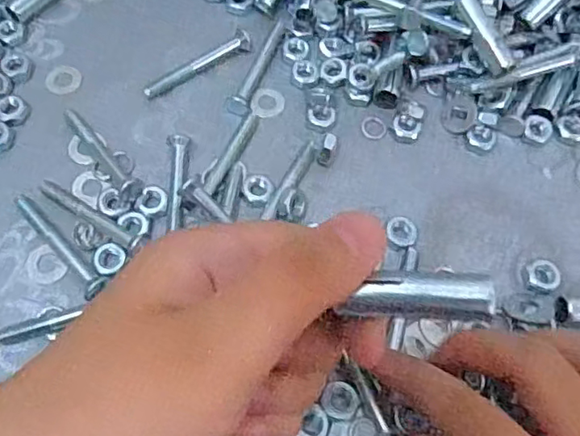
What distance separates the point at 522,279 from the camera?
25.1cm

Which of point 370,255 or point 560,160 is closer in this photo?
point 370,255

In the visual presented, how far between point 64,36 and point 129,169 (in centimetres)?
8.5

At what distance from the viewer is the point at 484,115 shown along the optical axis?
0.28 metres

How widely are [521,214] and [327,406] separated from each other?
118 mm

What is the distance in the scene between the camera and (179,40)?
0.951ft

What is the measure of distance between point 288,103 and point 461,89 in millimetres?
81

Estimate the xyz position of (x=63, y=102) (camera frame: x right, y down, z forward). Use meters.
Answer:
(-0.105, -0.053, 0.266)

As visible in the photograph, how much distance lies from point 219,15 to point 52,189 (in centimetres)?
12.2

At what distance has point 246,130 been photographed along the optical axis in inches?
10.37

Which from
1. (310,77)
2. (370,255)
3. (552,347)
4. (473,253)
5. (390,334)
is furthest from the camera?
(310,77)

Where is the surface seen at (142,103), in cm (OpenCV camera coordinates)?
(-6.8, -5.3, 26.9)

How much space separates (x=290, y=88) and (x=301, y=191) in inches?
2.14

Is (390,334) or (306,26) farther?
(306,26)

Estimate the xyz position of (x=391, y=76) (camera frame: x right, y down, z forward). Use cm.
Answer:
(4.7, -6.6, 27.6)

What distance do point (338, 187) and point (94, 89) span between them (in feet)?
0.40

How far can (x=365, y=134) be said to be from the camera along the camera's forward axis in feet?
0.90

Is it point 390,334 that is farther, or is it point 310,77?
point 310,77

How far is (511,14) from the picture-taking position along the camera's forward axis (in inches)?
11.42

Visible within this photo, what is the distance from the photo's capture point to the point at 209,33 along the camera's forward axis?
29.2cm

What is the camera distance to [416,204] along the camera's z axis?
26.1 centimetres

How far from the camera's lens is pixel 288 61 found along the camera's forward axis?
0.28 metres

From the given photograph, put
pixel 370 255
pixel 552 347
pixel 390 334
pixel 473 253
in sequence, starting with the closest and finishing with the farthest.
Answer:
pixel 370 255 → pixel 552 347 → pixel 390 334 → pixel 473 253
